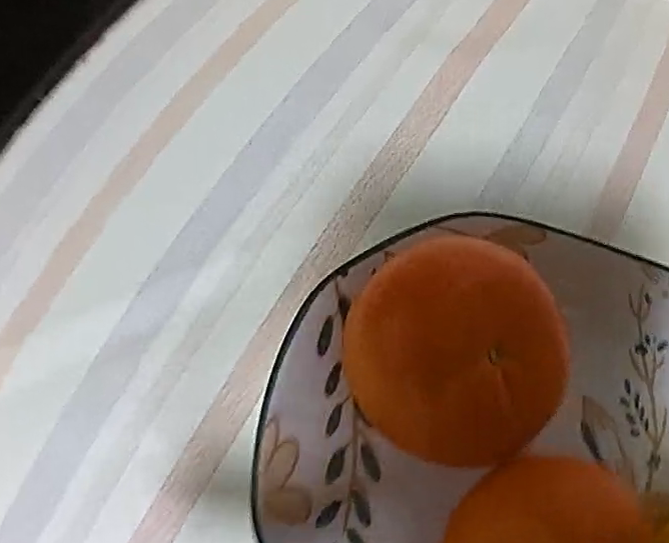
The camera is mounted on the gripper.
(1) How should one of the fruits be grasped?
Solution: Gently, around its sides, without squeezing.
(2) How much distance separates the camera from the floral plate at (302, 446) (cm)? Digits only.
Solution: 17.2
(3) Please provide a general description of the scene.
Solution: Round orange fruits rest in a dish decorated with leaves and flowers and edged with a dark rim. The dish sits on a pale surface patterned with grey and pinkish-tan stripes. The upper left corner of the view is dark.
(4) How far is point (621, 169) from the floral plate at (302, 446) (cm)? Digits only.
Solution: 17.4
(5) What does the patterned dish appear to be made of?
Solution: Glazed ceramic, apparently.
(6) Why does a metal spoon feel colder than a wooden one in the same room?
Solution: Metal conducts heat away from the hand more quickly than wood does.
